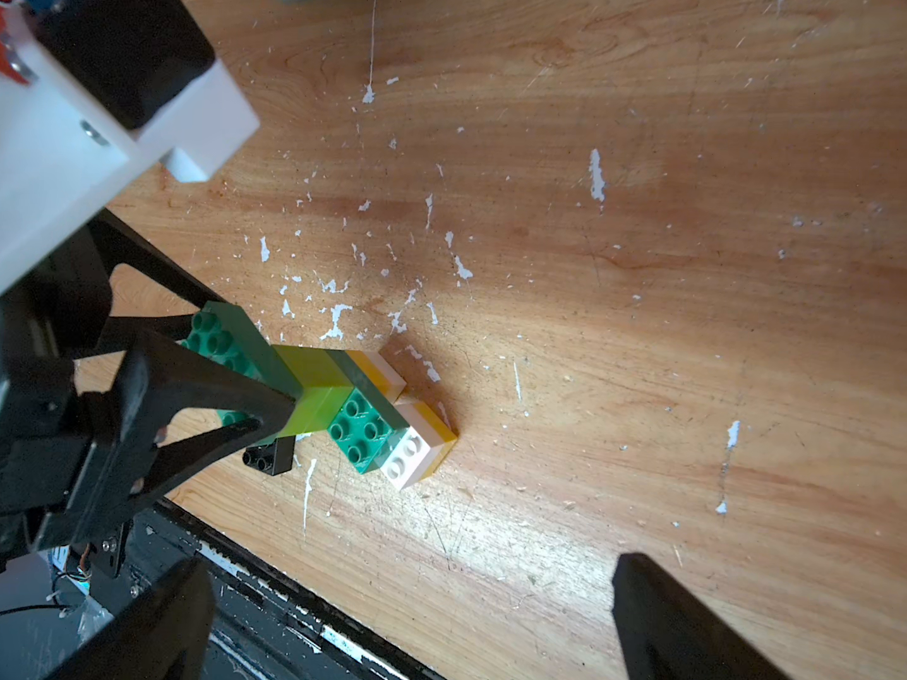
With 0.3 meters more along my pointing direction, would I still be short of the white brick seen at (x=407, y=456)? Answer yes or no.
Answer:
no
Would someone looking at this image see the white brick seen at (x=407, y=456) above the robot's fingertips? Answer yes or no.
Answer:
yes
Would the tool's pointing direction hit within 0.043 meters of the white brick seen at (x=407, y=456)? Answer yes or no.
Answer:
no
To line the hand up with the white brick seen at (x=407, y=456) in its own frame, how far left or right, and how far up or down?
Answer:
left 0.004 meters, down 0.074 meters
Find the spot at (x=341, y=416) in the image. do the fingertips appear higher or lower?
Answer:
lower
